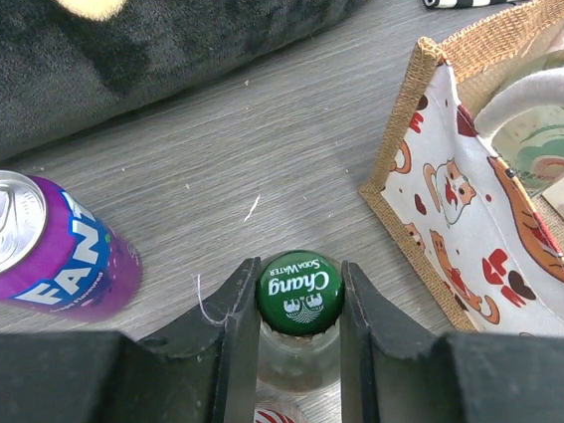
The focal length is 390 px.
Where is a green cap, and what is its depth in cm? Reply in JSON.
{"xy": [299, 287], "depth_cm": 11.3}
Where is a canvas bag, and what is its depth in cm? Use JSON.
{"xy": [485, 254], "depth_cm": 18.6}
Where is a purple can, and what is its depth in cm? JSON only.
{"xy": [57, 262], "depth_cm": 18.7}
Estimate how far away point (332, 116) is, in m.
0.339
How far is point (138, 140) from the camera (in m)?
0.325
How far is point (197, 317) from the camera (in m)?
0.083
